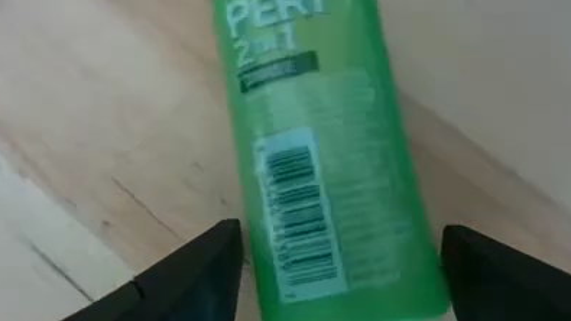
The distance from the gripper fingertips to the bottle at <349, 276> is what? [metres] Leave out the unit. 0.027
